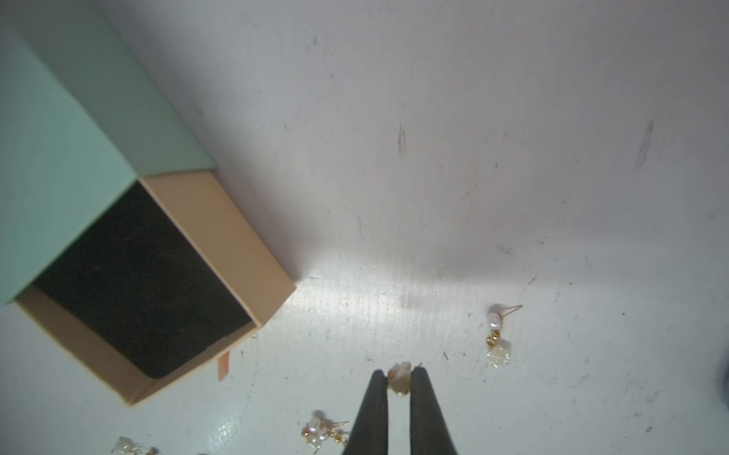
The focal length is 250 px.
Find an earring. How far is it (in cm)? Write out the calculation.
Location: (499, 348)
Edge pixels: (491, 364), (505, 308)
Size in pixels = sqrt((505 - 491)^2 + (364 - 308)^2) = 58 px
Real size: about 3.0 cm
Distance from the camera = focal length * real size / size in pixels = 250 * 3.0 / 58 = 12.9 cm
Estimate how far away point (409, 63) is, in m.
0.10
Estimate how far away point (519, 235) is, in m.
0.12
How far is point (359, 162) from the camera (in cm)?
11.2
